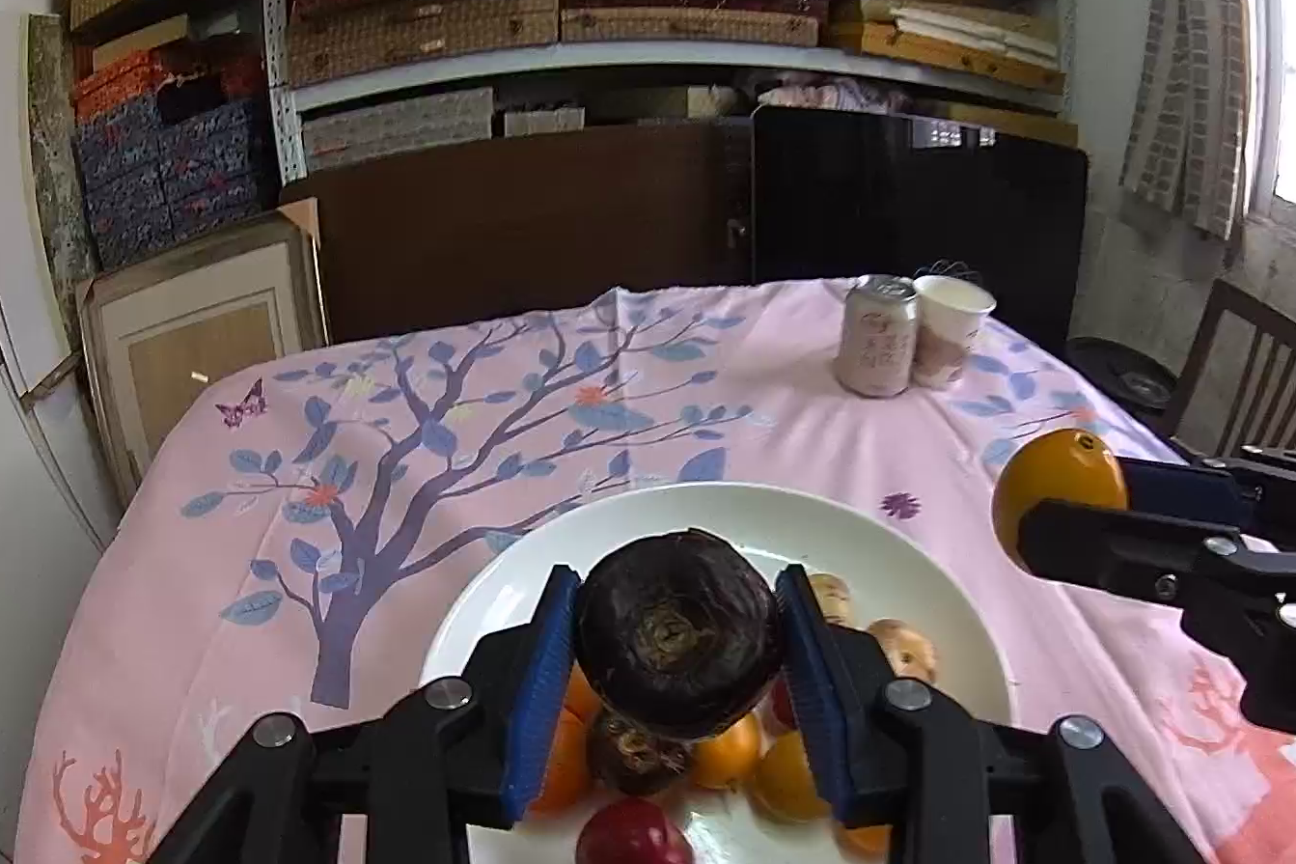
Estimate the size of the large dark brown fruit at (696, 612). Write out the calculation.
Actual size ≈ 3.9 cm
Edge pixels: (606, 703), (747, 562)
Apparent size = √((747 - 606)² + (703 - 562)²) = 199 px
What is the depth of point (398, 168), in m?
0.957
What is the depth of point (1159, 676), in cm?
23.0
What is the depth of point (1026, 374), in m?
0.493
